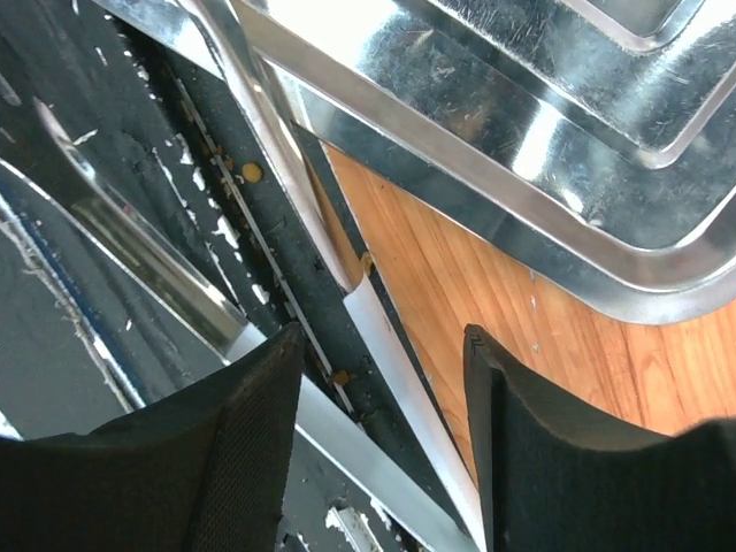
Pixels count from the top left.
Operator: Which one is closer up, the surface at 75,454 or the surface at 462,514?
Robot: The surface at 75,454.
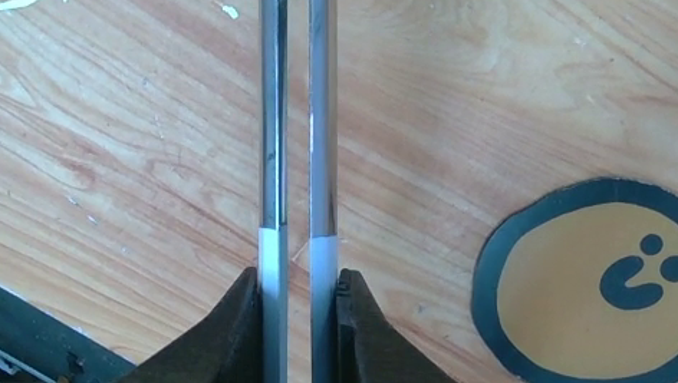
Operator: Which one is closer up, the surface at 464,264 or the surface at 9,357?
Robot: The surface at 464,264.
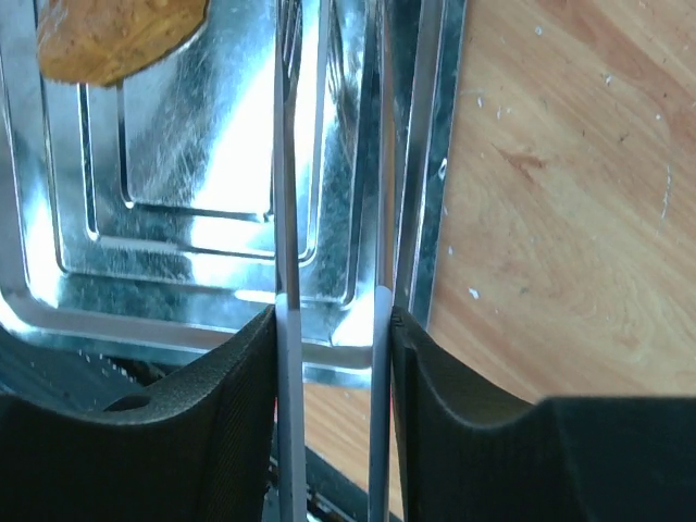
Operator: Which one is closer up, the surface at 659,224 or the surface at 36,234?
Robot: The surface at 659,224.
